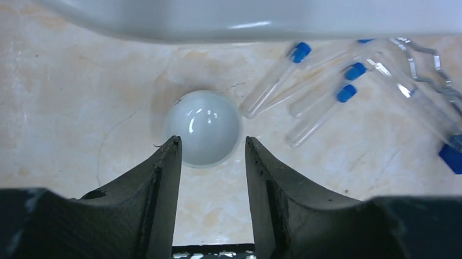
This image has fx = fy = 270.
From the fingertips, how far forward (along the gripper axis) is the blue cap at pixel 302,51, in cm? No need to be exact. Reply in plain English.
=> Projected onto the approach axis, the distance from the fingertips to the blue cap at pixel 302,51 comes to 11 cm.
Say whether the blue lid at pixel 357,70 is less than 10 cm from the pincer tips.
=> Nope
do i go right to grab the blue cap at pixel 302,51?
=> Yep
